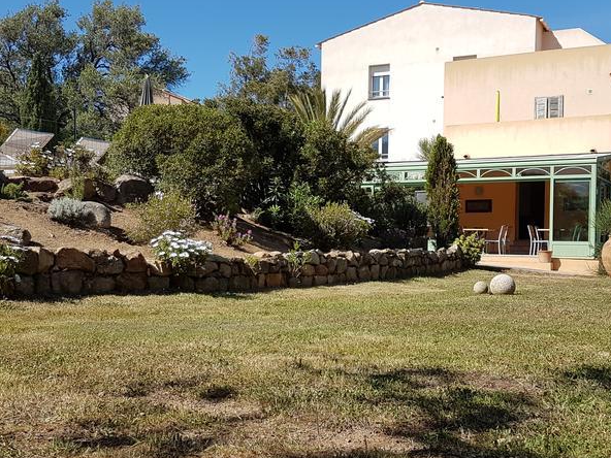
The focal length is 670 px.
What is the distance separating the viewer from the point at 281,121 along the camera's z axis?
1404cm

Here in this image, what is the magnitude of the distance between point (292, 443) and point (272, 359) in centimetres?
173

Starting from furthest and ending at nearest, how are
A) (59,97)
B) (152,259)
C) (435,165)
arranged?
(59,97), (435,165), (152,259)

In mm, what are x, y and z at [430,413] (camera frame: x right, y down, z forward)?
(627, 921, 3346)

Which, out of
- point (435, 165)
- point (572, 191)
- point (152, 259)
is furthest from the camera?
point (572, 191)

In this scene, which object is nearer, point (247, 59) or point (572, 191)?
point (572, 191)

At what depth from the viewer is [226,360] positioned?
4527 mm

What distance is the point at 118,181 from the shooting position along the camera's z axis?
39.7 ft

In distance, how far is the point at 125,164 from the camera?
1285cm

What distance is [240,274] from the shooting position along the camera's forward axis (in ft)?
31.1

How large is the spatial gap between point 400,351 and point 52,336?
2.74 meters

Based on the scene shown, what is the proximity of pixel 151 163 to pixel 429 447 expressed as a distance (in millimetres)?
10675

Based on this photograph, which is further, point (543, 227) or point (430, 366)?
point (543, 227)

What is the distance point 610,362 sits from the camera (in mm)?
4759

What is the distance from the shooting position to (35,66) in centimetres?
3079

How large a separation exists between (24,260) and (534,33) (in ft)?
73.8

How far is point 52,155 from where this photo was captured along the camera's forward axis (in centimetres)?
1321

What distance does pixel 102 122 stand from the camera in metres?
34.4

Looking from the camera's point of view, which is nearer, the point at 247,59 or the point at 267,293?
the point at 267,293

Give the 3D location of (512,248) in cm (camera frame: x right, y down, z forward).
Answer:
(634, 58, 2051)

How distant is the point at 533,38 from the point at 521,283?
16.1 m

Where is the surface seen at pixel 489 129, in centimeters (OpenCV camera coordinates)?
(605, -327, 2206)

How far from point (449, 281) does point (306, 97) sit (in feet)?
42.9
